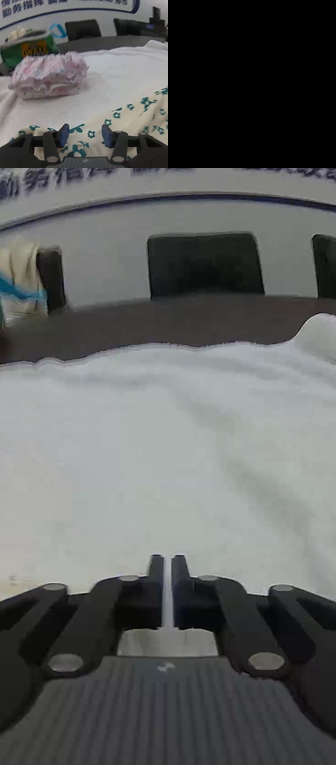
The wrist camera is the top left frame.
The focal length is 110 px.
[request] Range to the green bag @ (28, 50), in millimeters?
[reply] About 431 millimeters.
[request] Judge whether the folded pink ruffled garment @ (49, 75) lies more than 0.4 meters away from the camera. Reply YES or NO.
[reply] NO.
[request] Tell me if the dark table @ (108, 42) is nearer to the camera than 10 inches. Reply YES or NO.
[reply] NO.
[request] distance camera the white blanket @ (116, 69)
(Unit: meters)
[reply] About 0.332 meters from the camera.
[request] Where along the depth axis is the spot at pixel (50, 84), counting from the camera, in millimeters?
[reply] I'd say 216 millimeters.
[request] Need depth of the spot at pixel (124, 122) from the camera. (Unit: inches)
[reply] I'd say 5.7 inches.
